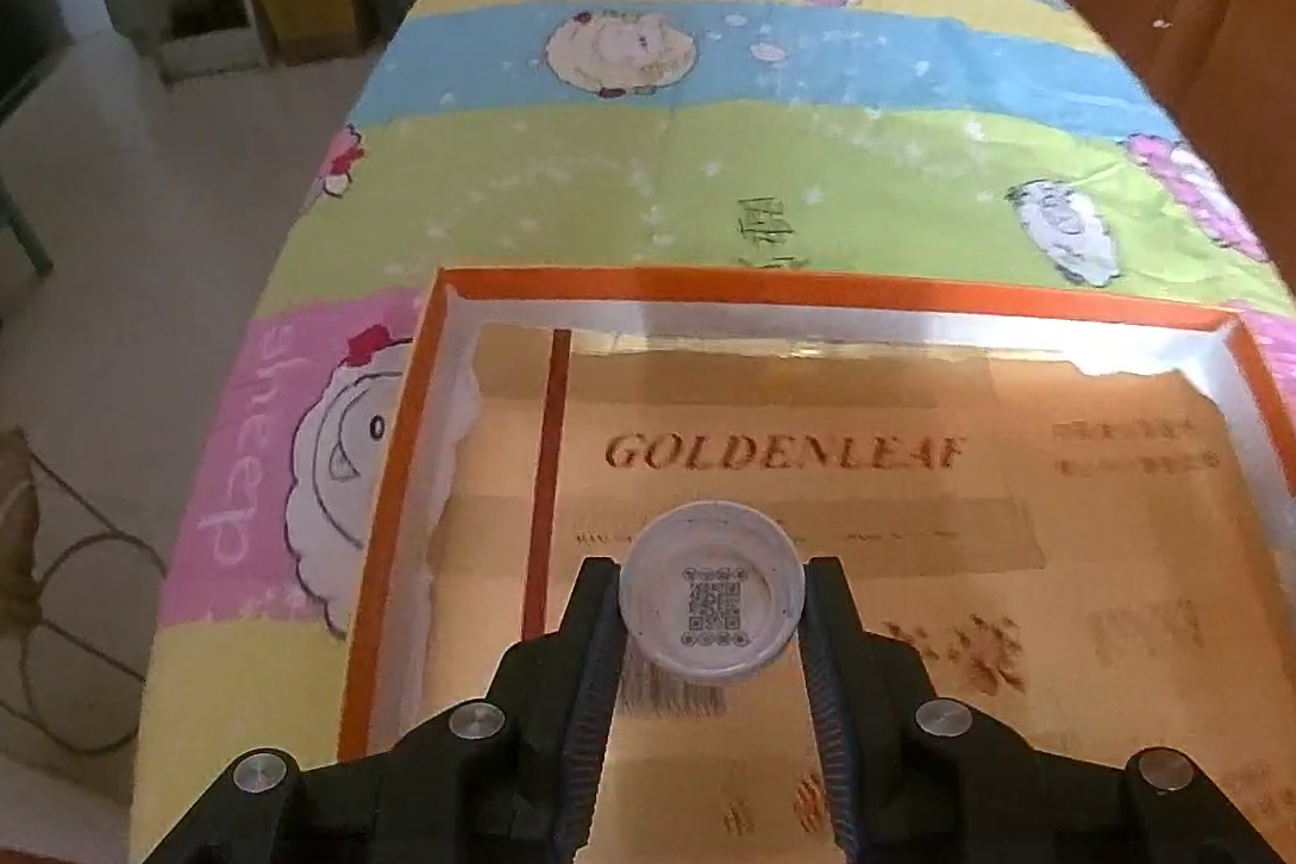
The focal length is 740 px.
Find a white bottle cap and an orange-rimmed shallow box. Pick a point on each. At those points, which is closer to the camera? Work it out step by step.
White bottle cap: at (713, 576), depth: about 11.8 cm
Orange-rimmed shallow box: at (1050, 490), depth: about 22.4 cm
Depths: 11.8 < 22.4
Closer: white bottle cap
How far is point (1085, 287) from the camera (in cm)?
28.8
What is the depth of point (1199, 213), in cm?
33.4
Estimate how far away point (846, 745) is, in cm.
7.3
